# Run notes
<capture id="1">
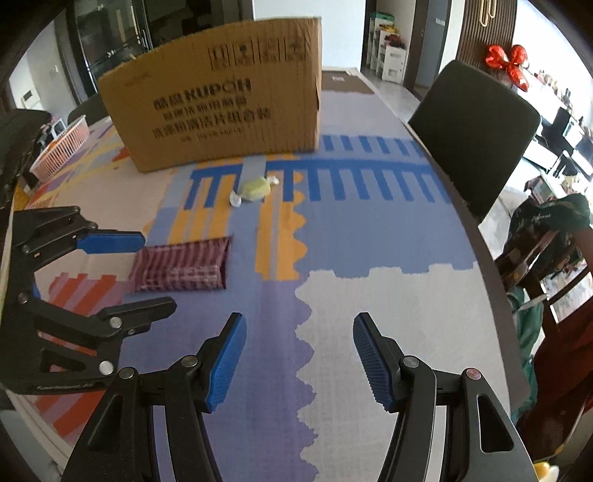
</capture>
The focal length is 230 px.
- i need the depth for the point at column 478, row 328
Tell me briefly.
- Depth: 132 millimeters.
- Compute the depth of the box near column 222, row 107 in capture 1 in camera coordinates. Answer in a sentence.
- The depth is 175 millimeters.
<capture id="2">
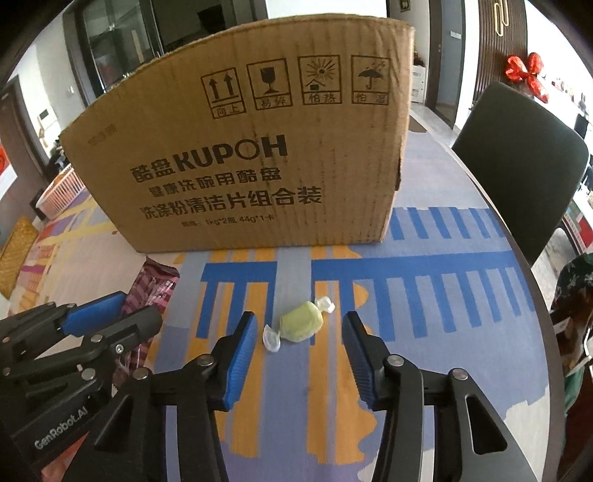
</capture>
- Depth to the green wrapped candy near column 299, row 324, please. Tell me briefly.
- Approximately 130 millimeters.
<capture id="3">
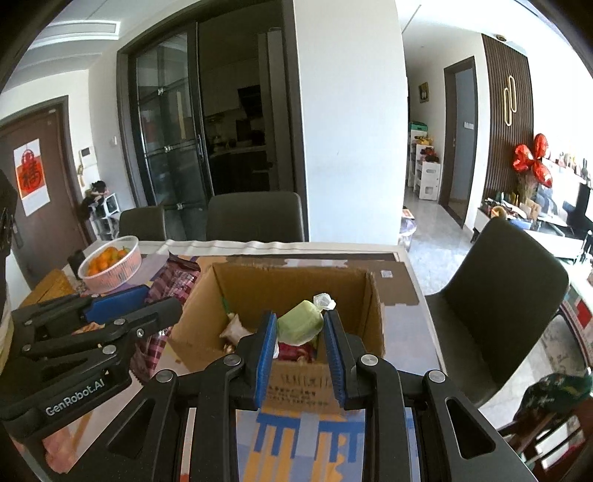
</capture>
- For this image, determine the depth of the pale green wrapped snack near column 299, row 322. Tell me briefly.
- Close to 117 millimeters.
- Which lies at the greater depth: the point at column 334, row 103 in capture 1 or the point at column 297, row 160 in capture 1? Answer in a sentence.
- The point at column 334, row 103 in capture 1 is deeper.
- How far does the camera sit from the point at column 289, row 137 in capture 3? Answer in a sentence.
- That's 1297 millimeters.
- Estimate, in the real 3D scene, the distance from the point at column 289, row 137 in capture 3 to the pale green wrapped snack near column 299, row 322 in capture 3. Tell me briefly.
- roughly 1412 millimeters
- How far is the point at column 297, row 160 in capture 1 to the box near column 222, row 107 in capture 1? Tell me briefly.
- roughly 96 millimeters
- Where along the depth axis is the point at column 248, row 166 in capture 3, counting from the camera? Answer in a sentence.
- The depth is 3229 millimeters.
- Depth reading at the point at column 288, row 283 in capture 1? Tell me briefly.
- Roughly 159 millimeters.
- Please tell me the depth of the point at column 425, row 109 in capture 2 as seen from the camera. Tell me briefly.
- 2289 millimeters, roughly.
